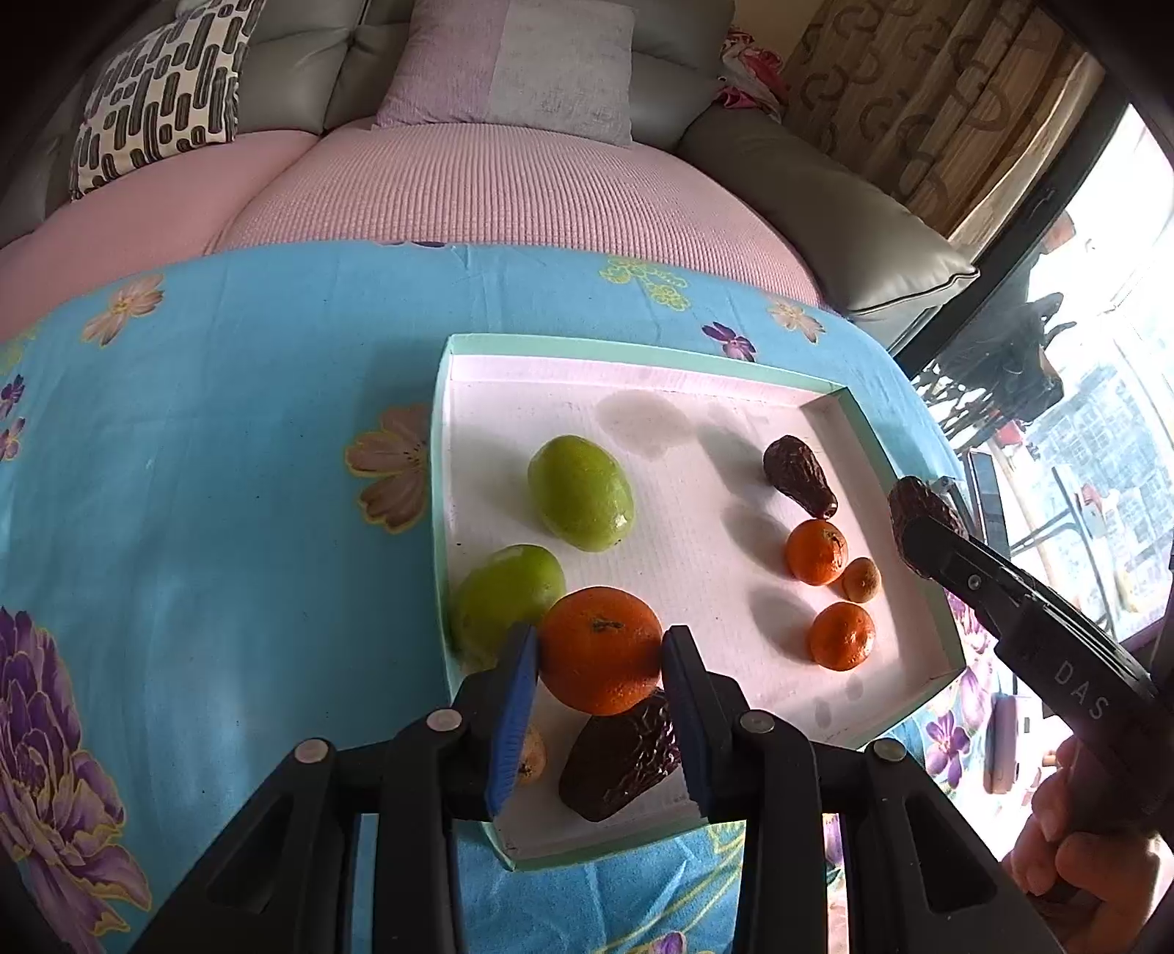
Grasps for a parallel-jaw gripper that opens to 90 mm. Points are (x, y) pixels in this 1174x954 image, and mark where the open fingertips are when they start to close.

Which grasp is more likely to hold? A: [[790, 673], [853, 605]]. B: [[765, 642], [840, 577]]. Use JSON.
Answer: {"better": "A", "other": "slips"}

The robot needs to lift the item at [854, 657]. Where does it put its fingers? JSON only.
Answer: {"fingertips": [[801, 604], [856, 673]]}

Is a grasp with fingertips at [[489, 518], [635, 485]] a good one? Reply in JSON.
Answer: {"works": true}

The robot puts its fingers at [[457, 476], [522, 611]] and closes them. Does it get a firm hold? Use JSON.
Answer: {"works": false, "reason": "misses"}

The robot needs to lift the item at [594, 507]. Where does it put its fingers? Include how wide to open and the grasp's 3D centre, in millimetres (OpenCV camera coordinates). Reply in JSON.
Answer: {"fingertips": [[500, 503], [637, 516]], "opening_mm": 63, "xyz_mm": [-10, -4, 198]}

